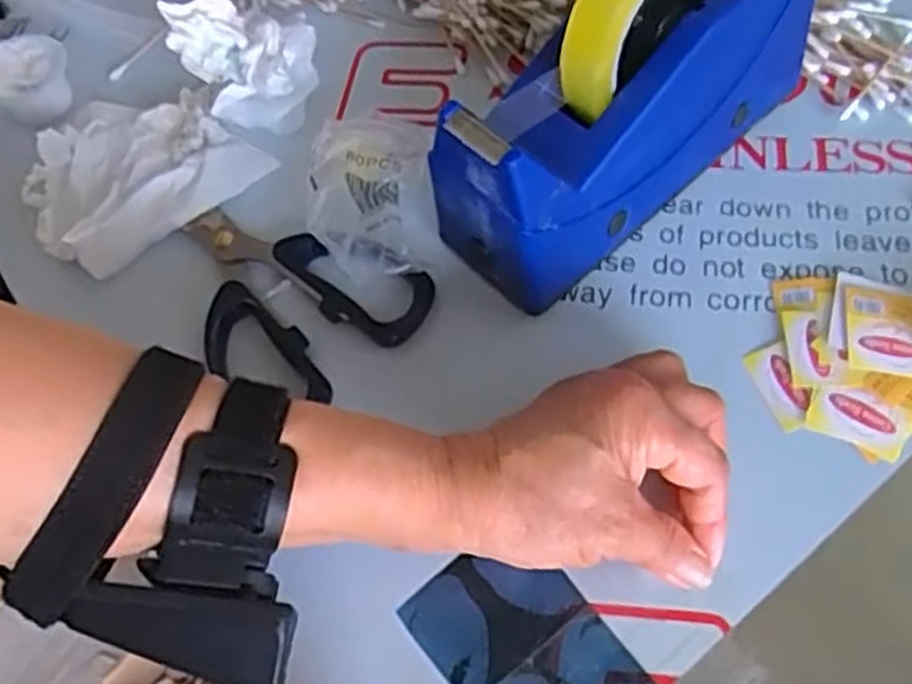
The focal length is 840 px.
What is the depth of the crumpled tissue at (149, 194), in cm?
45.1
